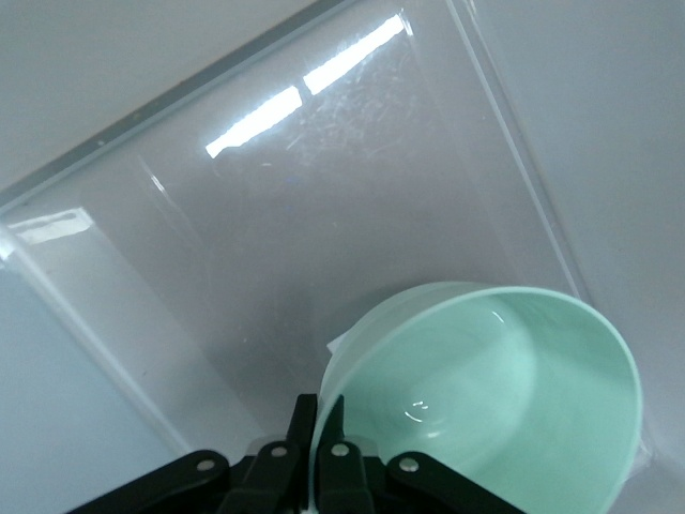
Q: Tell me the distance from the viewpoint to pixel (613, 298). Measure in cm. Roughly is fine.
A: 19 cm
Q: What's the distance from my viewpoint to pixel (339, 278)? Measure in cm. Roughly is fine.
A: 19 cm
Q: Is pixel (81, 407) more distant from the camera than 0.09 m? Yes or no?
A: Yes
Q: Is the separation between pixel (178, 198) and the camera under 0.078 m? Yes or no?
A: No
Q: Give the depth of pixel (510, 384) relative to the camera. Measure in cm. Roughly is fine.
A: 20 cm
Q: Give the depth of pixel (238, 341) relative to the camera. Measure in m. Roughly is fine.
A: 0.19 m
